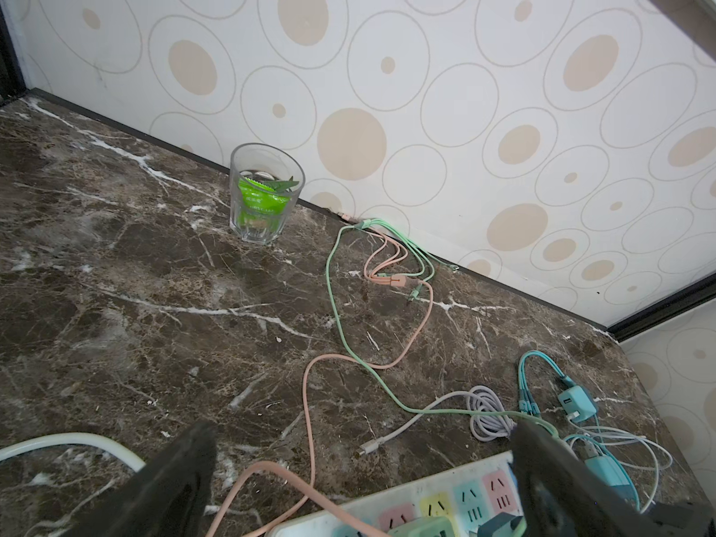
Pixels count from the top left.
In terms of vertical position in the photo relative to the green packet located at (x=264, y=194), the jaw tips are further down.
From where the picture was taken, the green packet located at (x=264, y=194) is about 33.7 cm away.
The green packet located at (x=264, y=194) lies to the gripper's left.
